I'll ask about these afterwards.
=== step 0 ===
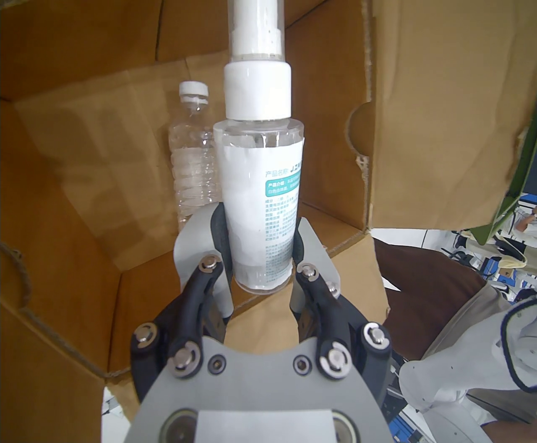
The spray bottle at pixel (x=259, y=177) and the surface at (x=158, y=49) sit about 19.5 cm from each other.
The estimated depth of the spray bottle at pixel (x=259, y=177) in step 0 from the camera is 8.2 cm.
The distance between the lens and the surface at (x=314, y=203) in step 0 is 30.3 cm.
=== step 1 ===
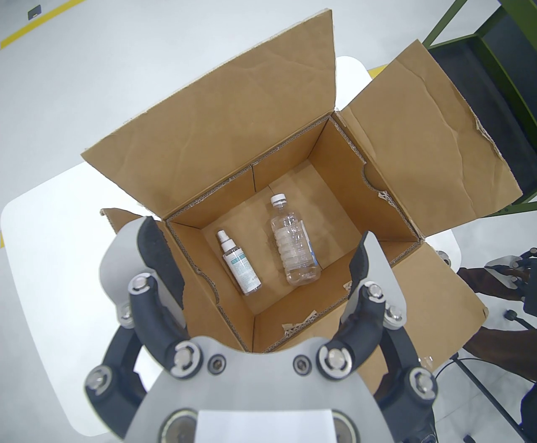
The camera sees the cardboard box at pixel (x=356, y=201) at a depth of 37.4 cm.
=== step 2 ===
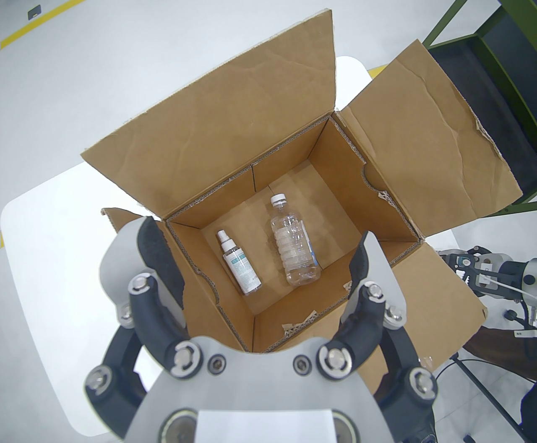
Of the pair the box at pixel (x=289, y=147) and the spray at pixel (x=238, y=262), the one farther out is the spray.
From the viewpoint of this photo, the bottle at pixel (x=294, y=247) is 38.7 cm away.
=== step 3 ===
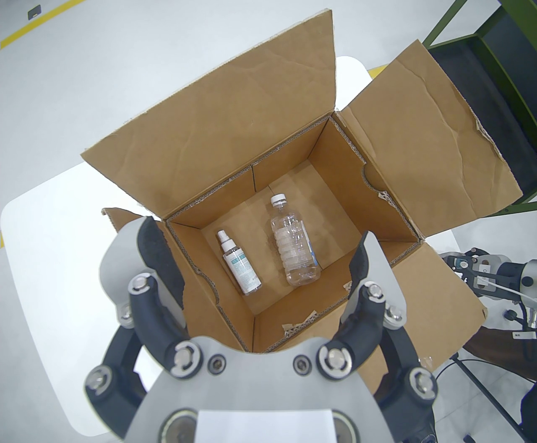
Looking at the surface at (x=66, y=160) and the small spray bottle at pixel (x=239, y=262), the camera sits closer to the small spray bottle at pixel (x=239, y=262).
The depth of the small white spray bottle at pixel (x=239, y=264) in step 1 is 39.0 cm.
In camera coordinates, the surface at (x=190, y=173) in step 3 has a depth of 25.3 cm.
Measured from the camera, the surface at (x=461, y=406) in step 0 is 34.7 cm away.
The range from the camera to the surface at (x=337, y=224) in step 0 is 25.9 cm.
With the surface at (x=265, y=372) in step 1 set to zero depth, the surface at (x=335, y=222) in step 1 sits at 38.2 cm.
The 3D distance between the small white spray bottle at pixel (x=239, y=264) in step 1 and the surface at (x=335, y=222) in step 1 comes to 22.7 cm.
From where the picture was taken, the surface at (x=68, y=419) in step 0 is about 9.6 cm away.
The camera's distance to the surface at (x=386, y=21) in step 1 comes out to 120.7 cm.
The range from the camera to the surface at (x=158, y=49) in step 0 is 17.5 cm.
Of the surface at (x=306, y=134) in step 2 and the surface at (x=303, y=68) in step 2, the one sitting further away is the surface at (x=306, y=134) in step 2.
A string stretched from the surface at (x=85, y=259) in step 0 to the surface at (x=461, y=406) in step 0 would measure 69.8 cm.
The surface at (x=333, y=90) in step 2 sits 27.1 cm from the camera.
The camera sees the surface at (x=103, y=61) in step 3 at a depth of 112.3 cm.
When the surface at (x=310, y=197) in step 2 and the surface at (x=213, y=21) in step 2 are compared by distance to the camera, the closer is the surface at (x=310, y=197) in step 2.
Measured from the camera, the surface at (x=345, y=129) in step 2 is 29.8 cm away.
